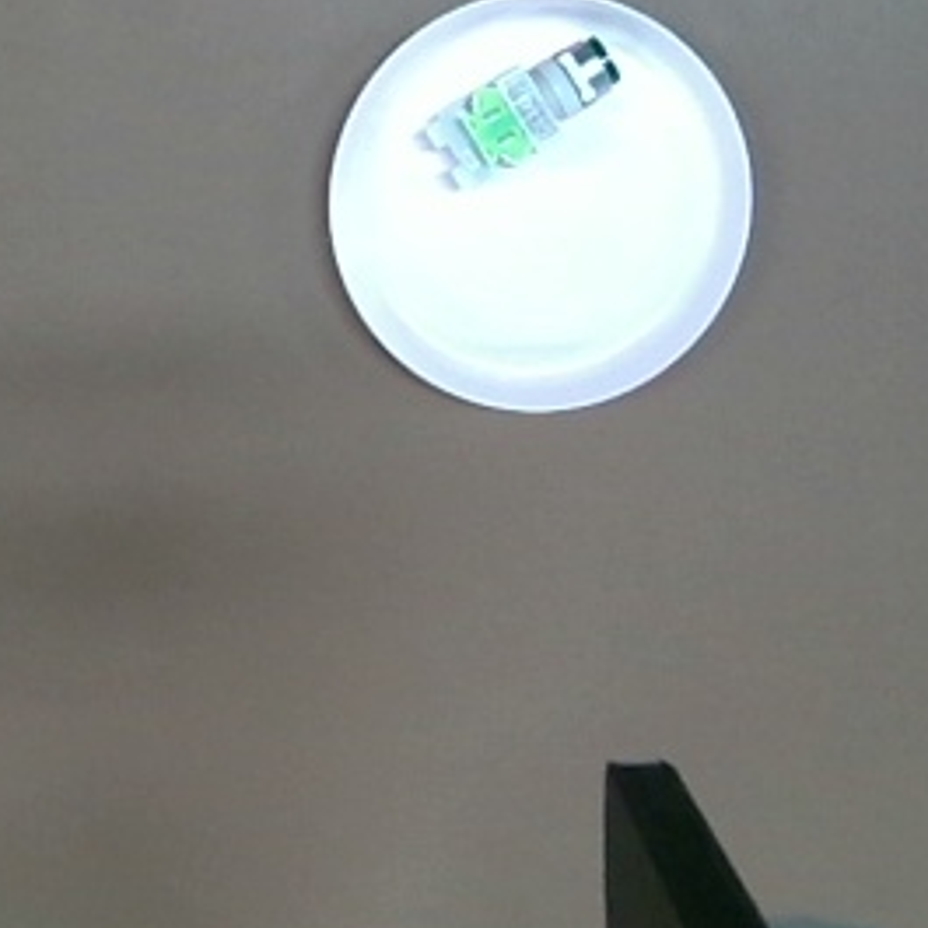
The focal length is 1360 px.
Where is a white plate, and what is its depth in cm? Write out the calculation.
Position in the image: (555, 285)
Edges: (390, 351), (687, 54)
Size in pixels = √((687 - 390)² + (351 - 54)²) = 420 px
Real size ≈ 18.3 cm
Distance from the camera = focal length · real size / size in pixels = 1360 · 18.3 / 420 = 59.3 cm
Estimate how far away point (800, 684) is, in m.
0.631
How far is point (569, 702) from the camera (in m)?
0.635
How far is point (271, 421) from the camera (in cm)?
62.3
